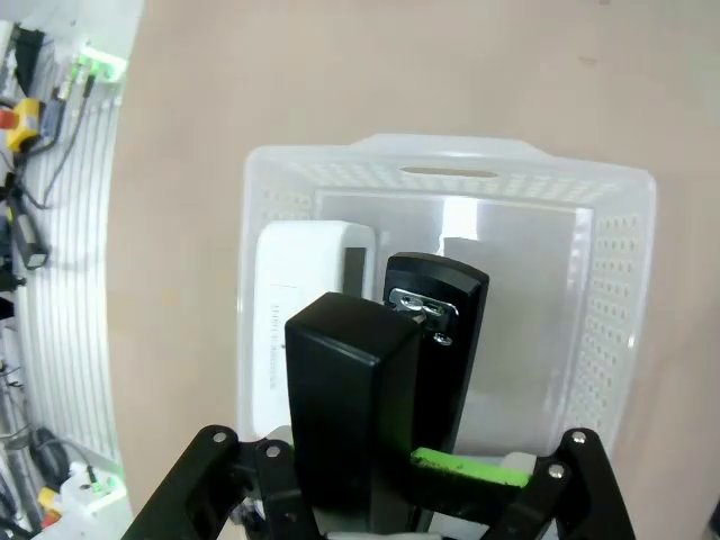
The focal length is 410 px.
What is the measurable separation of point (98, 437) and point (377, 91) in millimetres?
697

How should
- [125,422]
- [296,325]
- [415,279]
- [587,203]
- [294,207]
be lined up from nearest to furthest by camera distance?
[296,325], [415,279], [587,203], [294,207], [125,422]

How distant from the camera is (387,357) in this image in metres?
0.084

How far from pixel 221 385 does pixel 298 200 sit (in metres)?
0.179

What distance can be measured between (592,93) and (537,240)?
3.97 inches

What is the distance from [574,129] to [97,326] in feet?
2.136

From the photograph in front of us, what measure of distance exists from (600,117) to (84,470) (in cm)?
87.1

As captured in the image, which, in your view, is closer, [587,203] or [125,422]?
[587,203]

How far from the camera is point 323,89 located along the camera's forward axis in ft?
0.895

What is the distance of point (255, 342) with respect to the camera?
21.6cm

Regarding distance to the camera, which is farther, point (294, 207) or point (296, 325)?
point (294, 207)

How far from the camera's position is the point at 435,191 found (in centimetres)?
25.1

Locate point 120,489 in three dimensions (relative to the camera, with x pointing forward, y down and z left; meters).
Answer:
(0.561, 0.354, 0.397)

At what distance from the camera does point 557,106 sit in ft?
0.702

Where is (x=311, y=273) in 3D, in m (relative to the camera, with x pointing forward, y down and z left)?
(0.204, -0.004, 0.021)

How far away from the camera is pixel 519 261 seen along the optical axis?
0.235m

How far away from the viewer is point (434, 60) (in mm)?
240

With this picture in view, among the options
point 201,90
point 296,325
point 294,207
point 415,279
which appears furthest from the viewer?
point 201,90

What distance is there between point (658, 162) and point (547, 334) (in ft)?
0.426

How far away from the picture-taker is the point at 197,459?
95 mm

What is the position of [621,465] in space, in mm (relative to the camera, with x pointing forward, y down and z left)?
(215, 123, -180)

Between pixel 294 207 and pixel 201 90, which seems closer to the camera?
pixel 294 207

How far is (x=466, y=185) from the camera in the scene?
0.799 ft
